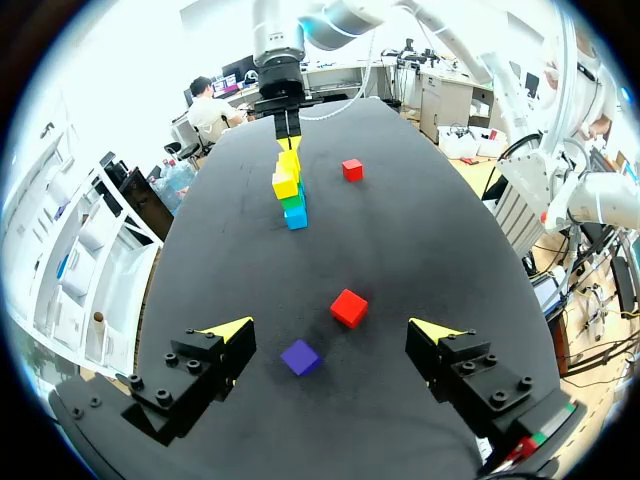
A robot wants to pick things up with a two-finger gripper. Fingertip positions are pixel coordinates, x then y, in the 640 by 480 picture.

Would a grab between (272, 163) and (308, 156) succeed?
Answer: Yes

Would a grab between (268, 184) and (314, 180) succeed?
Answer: Yes

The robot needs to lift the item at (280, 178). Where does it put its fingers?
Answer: [[271, 179], [311, 167]]

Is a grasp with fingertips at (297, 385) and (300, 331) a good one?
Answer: Yes

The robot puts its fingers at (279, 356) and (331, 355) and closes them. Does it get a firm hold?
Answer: Yes

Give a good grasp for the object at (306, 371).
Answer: [[289, 343], [321, 374]]

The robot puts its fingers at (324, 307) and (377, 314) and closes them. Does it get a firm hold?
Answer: Yes

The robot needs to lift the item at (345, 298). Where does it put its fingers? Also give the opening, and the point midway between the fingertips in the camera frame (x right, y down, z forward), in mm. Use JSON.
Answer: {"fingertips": [[332, 300], [368, 324]], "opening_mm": 54, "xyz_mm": [24, 80, 242]}

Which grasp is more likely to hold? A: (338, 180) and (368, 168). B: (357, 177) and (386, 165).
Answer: A

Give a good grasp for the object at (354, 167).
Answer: [[340, 177], [364, 169]]

